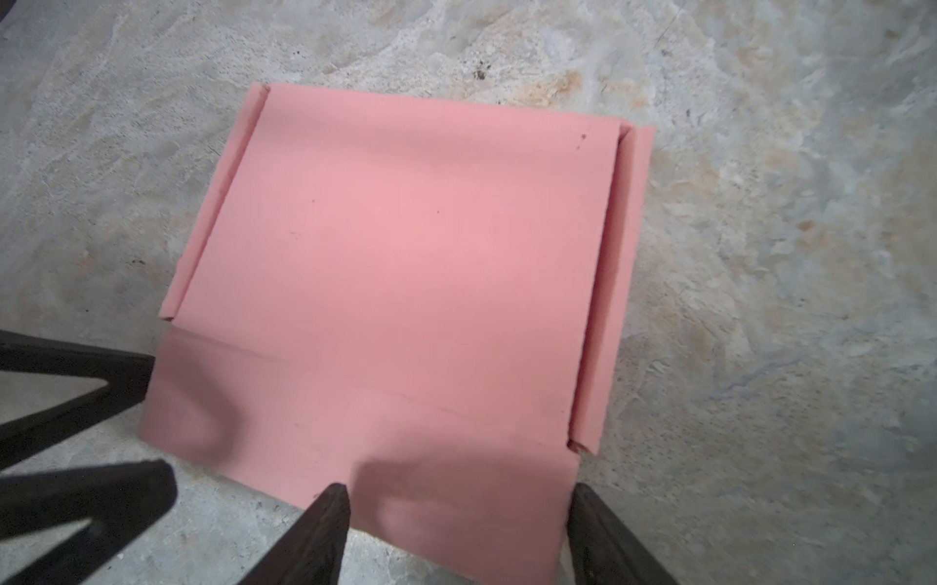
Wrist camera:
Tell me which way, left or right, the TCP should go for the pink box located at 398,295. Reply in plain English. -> The side of the gripper that the pink box located at 398,295 is on is the left.
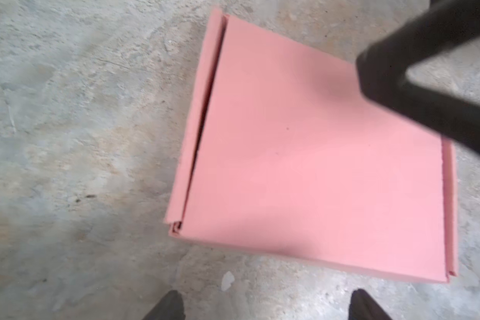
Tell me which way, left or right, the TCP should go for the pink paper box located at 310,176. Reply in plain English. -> The side of the gripper that the pink paper box located at 310,176 is on is the right.
